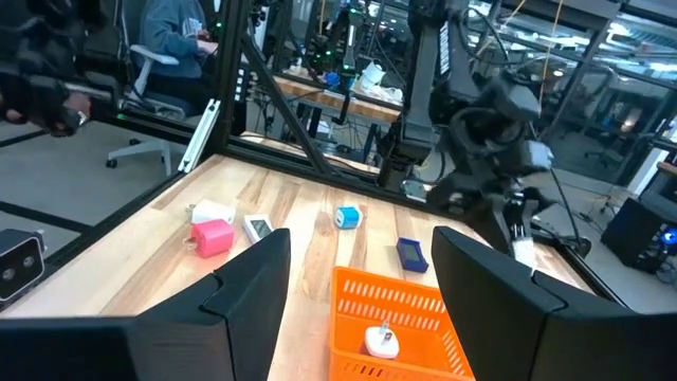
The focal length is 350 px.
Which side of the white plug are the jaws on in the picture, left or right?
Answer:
right
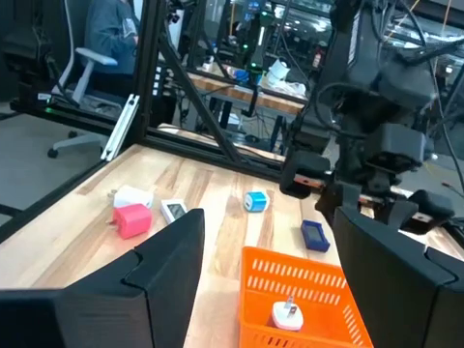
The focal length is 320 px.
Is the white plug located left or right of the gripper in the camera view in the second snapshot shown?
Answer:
left
